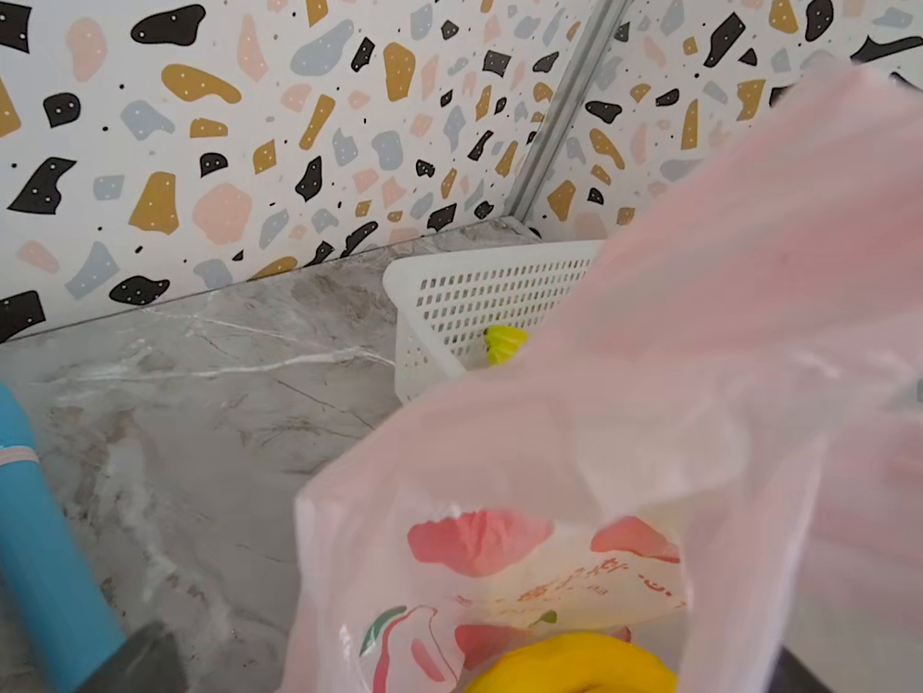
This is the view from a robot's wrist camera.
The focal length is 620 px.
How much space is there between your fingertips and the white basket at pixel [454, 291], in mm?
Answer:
438 millimeters.
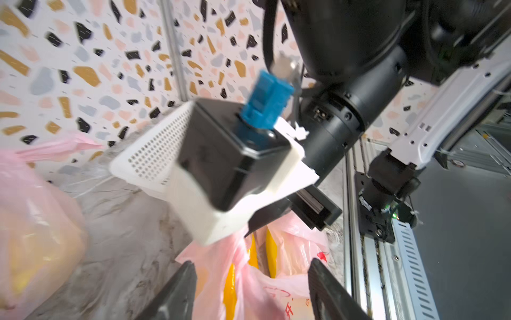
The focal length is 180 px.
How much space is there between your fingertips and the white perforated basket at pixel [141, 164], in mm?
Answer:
424 millimeters.
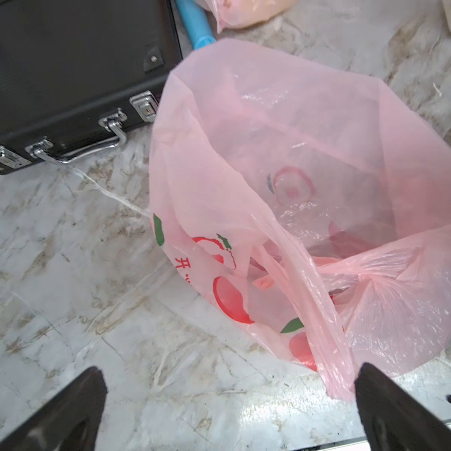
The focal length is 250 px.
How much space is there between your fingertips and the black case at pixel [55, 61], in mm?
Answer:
377 millimeters.
